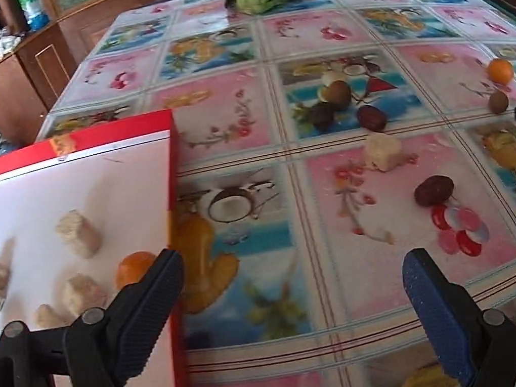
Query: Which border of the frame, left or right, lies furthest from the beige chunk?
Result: left
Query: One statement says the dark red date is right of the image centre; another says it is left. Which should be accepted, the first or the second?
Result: the first
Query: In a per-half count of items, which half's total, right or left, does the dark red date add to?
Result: right
